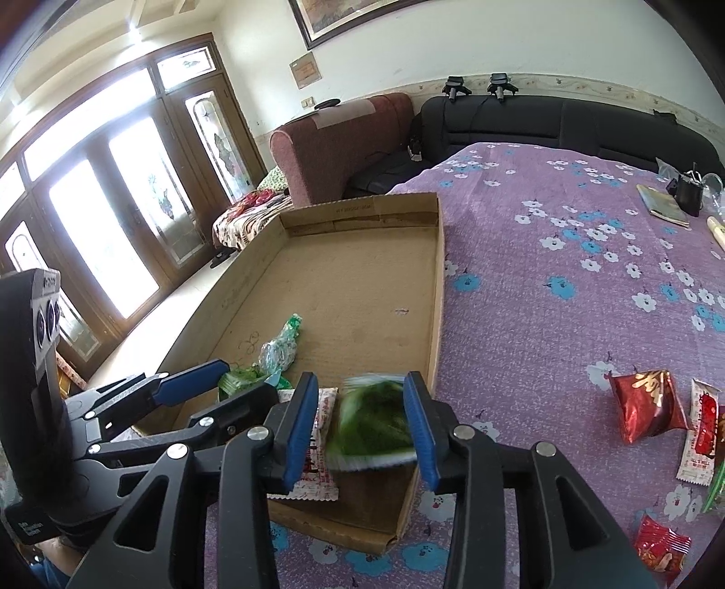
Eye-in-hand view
**How far do you reckon the surface at <207, 146> is from the surface at <495, 152> in millimetres?**
3036 millimetres

**How far do you reckon the surface at <451, 518> is from the surface at <277, 364> in millimetres?**
147 millimetres

**How far do you reckon the surface at <327, 341> is from the surface at <256, 145> in millimetres?**
3389 millimetres

**What is the depth value of the surface at <207, 146> in millimetres?**
2305 millimetres

**From the camera's point of view, how much farther is the surface at <327, 341> than the surface at <451, 518> in millimetres?**
106 millimetres

**I want the depth gap: how far behind the surface at <277, 364> is the surface at <495, 152> in millimetres?**
271 millimetres

